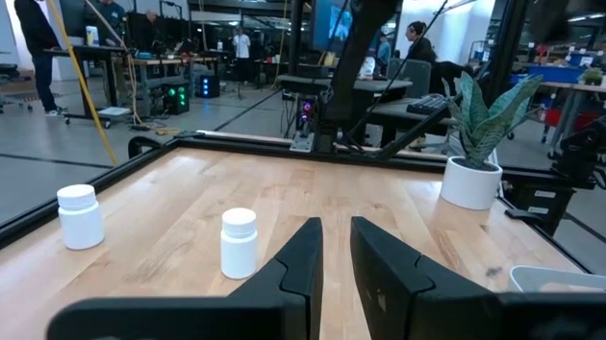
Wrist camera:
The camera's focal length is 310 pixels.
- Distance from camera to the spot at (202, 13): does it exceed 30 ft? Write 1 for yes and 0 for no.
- 0
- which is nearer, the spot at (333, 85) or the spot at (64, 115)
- The spot at (333, 85)
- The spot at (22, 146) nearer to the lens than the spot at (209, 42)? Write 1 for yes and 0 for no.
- 1
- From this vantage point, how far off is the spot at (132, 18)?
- Approx. 11.4 ft
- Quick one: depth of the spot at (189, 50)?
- Approx. 13.5 ft
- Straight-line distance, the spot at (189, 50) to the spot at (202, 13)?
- Approx. 1.8 ft
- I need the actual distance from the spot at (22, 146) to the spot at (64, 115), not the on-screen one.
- Approx. 3.1 ft
